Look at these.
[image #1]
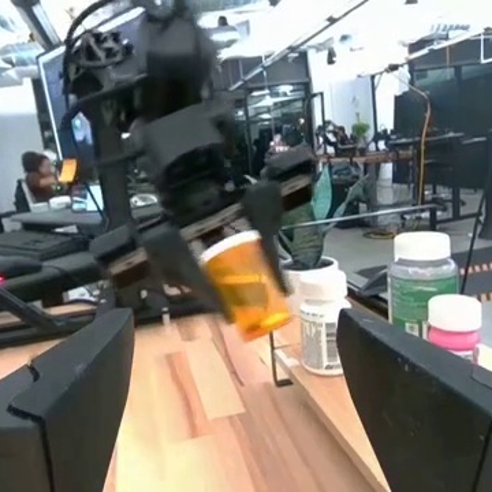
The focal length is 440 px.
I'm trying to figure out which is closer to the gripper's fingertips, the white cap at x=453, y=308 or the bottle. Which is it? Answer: The white cap.
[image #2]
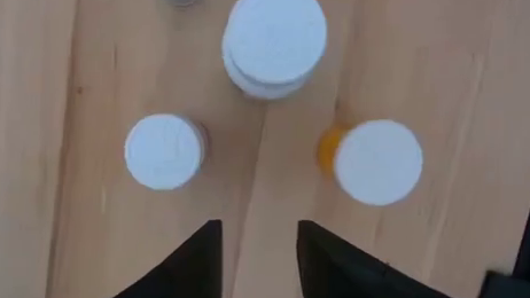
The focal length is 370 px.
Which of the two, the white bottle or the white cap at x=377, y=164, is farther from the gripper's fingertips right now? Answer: The white cap.
